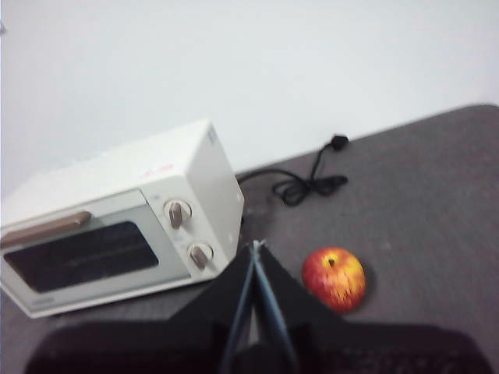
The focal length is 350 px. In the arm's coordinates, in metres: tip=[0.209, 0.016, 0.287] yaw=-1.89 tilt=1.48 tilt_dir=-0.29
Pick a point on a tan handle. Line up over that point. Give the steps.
Tan handle: at (61, 225)
Spot straight below the gripper: below the picture
Gap right in the picture ~ -0.281 m
Gap up in the picture ~ 0.268 m
Picture right, in the arm's axes = (cos(yaw), sin(yaw)) = (cos(-1.89), sin(-1.89)) = (-0.314, -0.949)
Picture up, in the arm's axes = (-sin(yaw), cos(yaw)) = (0.949, -0.314)
Move = gap right * picture right + gap up * picture up = -0.281 * (-0.314, -0.949) + 0.268 * (0.949, -0.314) = (0.343, 0.183) m
Goal = tip + move = (0.209, 0.016) + (0.343, 0.183) = (0.552, 0.199) m
Length of the move = sqrt(0.343**2 + 0.183**2) = 0.389 m
Lined up already (within 0.02 m)? 0.389 >= 0.02, so no
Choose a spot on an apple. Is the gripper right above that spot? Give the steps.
Apple: at (333, 276)
Spot straight below the gripper: below the picture
Gap right in the picture ~ 0.032 m
Gap up in the picture ~ 0.208 m
Picture right, in the arm's axes = (cos(yaw), sin(yaw)) = (cos(-1.89), sin(-1.89)) = (-0.314, -0.949)
Picture up, in the arm's axes = (-sin(yaw), cos(yaw)) = (0.949, -0.314)
Move = gap right * picture right + gap up * picture up = 0.032 * (-0.314, -0.949) + 0.208 * (0.949, -0.314) = (0.187, -0.096) m
Goal = tip + move = (0.209, 0.016) + (0.187, -0.096) = (0.396, -0.080) m
Length of the move = sqrt(0.187**2 + (-0.096)**2) = 0.210 m
Lined up (within 0.02 m)? 0.210 >= 0.02, so no
